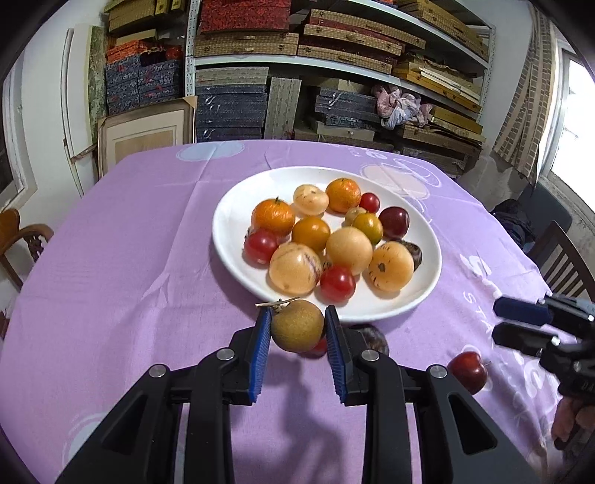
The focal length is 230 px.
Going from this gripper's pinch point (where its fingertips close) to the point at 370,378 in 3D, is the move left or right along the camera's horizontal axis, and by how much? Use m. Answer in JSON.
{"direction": "right", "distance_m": 0.026}

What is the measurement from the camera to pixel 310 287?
18.8 cm

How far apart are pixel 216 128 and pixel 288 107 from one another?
41.9cm

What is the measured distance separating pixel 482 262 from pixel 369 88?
1325 mm

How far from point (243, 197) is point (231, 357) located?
229 millimetres

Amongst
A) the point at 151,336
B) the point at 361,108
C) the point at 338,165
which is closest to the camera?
the point at 151,336

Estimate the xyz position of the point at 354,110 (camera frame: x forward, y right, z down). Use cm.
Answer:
(108.9, 31.6, -80.7)

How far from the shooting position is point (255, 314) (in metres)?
0.192

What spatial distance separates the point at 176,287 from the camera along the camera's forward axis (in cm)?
20.0

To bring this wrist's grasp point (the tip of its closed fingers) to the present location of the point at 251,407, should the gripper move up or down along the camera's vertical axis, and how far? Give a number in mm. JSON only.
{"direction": "down", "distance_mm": 75}

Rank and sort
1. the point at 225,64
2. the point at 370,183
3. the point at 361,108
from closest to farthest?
the point at 370,183 → the point at 225,64 → the point at 361,108

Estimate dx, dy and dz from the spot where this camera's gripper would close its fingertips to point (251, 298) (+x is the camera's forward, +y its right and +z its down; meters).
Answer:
(0.073, -0.043, 0.007)

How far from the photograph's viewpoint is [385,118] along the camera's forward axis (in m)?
1.064

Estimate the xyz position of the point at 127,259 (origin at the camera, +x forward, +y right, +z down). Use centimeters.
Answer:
(21.4, -20.1, 0.7)

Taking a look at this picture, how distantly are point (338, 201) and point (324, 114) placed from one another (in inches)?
42.28

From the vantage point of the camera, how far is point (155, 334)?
0.161 metres

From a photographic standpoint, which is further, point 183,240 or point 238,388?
point 183,240

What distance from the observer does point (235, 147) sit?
494mm

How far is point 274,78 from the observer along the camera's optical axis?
950mm

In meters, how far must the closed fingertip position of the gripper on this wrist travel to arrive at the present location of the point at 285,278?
0.056

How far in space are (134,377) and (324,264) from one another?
195 millimetres

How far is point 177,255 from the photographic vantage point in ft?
0.753

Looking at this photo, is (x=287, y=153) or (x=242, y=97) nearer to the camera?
(x=287, y=153)

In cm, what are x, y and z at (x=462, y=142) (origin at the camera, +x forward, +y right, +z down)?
(110.8, 109.7, -74.5)

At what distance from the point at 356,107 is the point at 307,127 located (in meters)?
0.322

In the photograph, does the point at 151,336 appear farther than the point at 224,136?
No

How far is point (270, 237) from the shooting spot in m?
0.211
